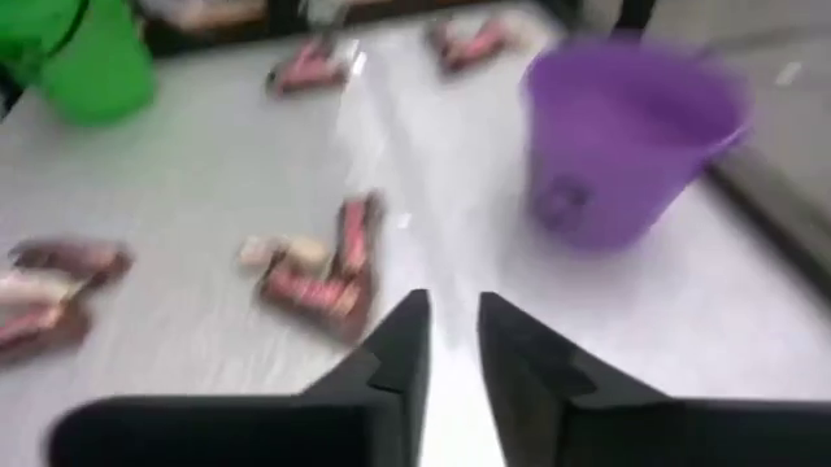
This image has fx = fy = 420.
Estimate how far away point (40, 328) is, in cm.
29.7
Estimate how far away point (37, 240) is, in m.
0.38
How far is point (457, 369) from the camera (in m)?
0.29
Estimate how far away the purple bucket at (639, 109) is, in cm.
33.2
